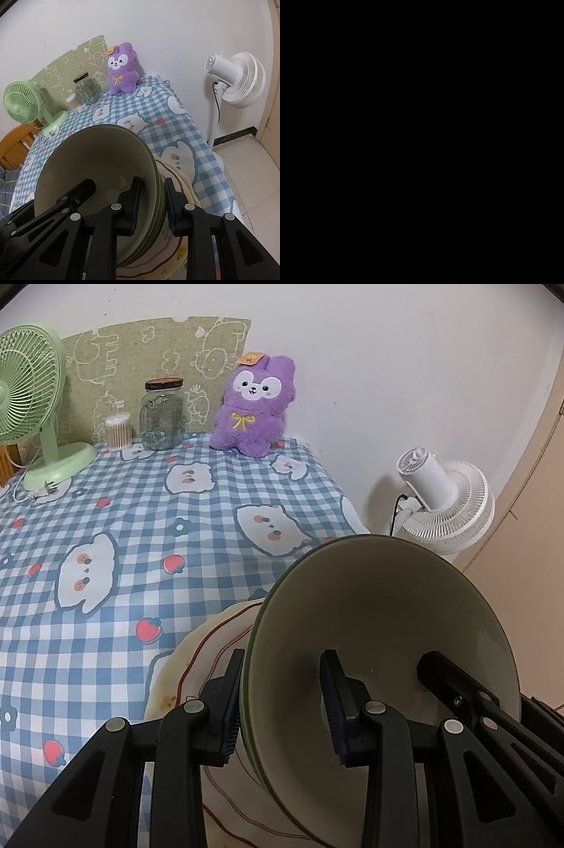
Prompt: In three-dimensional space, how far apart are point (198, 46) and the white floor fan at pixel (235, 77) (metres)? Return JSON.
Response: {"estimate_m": 0.247}

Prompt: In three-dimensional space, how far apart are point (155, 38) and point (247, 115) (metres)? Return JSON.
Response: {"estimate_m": 0.930}

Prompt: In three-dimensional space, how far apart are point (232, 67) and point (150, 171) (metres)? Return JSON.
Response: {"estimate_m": 0.569}

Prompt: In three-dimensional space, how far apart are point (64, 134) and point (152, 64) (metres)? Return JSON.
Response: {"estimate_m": 0.490}

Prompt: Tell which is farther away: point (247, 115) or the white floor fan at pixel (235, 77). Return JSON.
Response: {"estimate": "point (247, 115)"}

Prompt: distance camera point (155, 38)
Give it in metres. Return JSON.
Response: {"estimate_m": 0.464}

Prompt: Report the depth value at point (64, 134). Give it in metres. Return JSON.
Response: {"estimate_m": 0.451}

